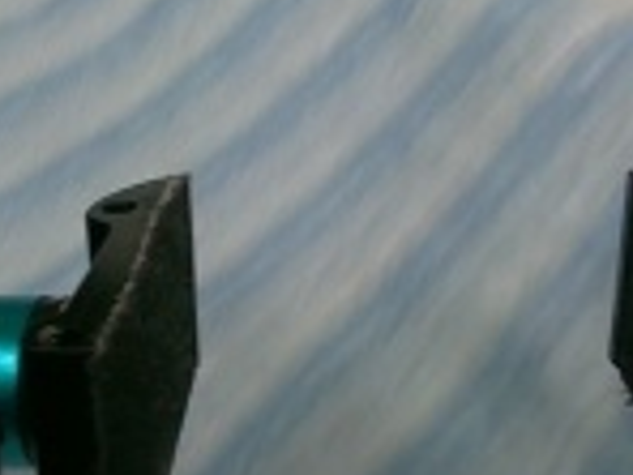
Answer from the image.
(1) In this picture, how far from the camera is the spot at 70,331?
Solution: Approximately 7.2 centimeters.
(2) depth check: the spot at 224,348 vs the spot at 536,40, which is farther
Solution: That's the spot at 536,40.
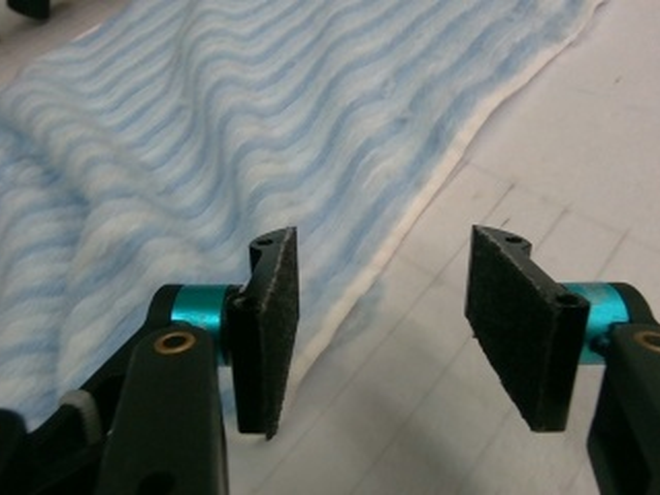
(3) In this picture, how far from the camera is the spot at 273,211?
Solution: Approximately 17.0 centimeters.
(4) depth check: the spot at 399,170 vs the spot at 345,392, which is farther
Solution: That's the spot at 399,170.
